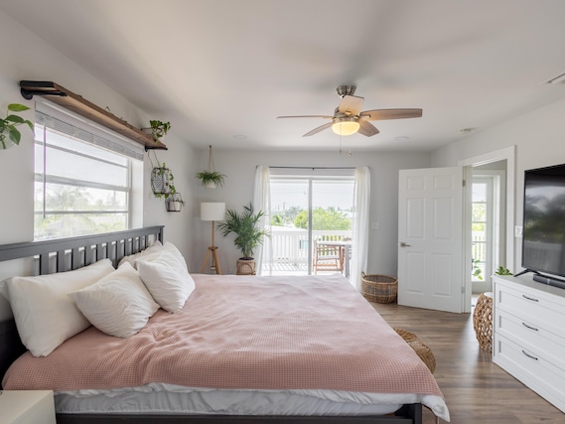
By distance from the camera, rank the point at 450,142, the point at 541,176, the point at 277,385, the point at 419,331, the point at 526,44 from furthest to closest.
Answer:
1. the point at 450,142
2. the point at 419,331
3. the point at 541,176
4. the point at 526,44
5. the point at 277,385

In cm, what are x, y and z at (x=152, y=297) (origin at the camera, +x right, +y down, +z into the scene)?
(-98, 64, 213)

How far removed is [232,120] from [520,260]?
3.54 m

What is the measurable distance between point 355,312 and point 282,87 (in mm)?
1914

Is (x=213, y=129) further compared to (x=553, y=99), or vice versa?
(x=213, y=129)

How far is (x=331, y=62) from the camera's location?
6.37 ft

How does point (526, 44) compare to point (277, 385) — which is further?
point (526, 44)

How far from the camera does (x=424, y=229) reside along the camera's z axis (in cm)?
421

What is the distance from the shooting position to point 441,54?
5.99 ft

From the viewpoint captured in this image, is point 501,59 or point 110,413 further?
point 501,59

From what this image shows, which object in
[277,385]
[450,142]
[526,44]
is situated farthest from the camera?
[450,142]

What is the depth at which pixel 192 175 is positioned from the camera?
4650 millimetres

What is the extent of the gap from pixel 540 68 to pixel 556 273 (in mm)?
1606

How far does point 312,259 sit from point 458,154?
2874mm

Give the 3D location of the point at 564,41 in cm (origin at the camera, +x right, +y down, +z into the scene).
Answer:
(169, -102, 166)

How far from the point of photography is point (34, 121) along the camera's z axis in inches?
67.1

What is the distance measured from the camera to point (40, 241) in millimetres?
1702

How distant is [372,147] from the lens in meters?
4.62

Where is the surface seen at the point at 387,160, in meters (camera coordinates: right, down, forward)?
(1.87, -0.92, 4.97)

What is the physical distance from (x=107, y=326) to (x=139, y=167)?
1783mm

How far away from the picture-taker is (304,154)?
4959 millimetres

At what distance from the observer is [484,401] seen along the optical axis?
6.86ft

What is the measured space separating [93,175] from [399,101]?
280 cm
